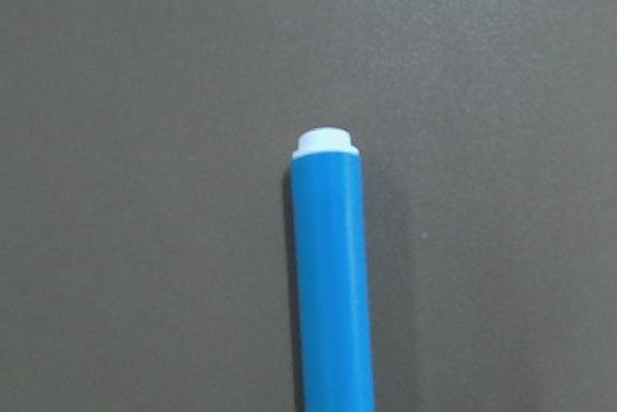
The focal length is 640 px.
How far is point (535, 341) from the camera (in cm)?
15.0
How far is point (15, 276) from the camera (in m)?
0.145
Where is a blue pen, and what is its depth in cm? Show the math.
Position in the image: (325, 168)
Opposite edges: (303, 366), (371, 362)
Size in the image = sqrt((371 - 303)^2 + (366 - 362)^2) = 68 px
True size: about 1.5 cm
Distance from the camera = focal length * true size / size in the image = 640 * 1.5 / 68 = 14.1 cm
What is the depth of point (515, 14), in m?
0.151
